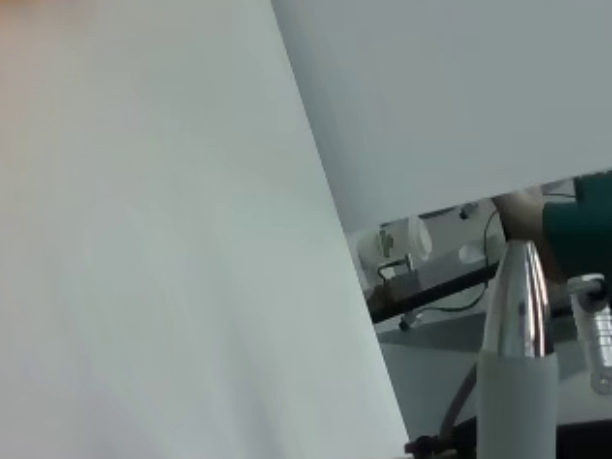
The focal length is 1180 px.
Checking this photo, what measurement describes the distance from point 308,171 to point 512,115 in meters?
0.13

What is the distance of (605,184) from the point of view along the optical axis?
5.504 feet

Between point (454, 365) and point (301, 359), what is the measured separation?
4.895 feet

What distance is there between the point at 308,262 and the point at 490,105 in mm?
159

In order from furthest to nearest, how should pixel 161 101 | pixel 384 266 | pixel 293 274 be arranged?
pixel 384 266 → pixel 293 274 → pixel 161 101

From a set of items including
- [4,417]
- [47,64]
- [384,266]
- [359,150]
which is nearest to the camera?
[4,417]

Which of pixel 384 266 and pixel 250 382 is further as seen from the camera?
pixel 384 266

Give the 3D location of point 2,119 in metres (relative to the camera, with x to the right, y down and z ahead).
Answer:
(-0.118, -0.043, 0.454)

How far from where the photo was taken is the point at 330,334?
2.338ft

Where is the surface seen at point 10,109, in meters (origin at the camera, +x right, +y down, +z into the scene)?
(-0.117, -0.048, 0.459)

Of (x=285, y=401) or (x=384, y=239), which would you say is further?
(x=384, y=239)

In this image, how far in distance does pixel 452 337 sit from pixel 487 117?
1.39 m

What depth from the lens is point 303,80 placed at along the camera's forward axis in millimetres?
788

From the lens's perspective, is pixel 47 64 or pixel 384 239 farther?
pixel 384 239

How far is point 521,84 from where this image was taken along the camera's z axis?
750 millimetres

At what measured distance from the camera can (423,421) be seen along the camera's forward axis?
7.105 ft

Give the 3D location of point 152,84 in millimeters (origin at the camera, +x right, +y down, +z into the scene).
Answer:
(-76, -72, 576)

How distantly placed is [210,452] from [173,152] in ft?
0.49

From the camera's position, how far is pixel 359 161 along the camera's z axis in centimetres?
79.4

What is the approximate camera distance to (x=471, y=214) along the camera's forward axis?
233.7cm

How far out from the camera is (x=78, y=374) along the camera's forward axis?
18.06 inches

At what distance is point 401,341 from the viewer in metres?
2.14

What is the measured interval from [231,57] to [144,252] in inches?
7.32
